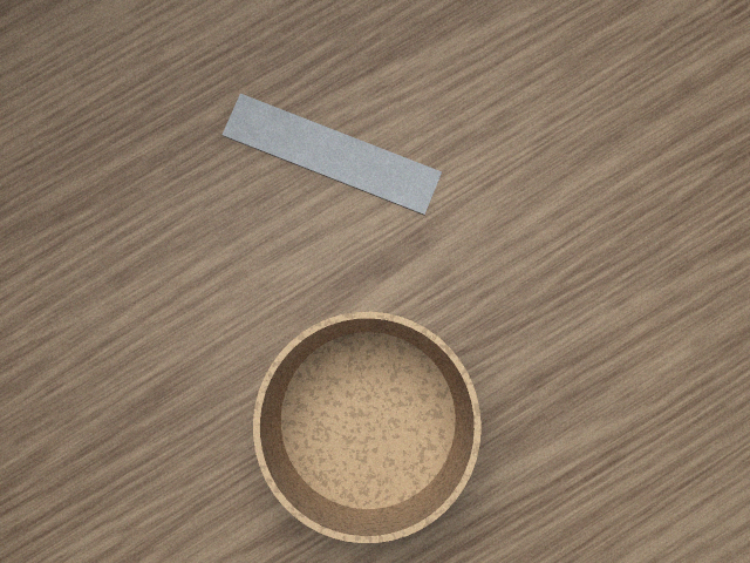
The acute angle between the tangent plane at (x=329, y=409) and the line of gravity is 90°.
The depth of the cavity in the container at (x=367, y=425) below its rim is 6.6 cm.
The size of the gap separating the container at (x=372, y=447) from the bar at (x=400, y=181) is 7.0 cm.
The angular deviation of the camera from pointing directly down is 7°.
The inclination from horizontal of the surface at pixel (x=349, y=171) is 0°.
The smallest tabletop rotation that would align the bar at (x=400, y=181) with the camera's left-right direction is 22°.
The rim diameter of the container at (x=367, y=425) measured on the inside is 10.4 cm.
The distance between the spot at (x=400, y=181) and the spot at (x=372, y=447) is 15.4 cm.
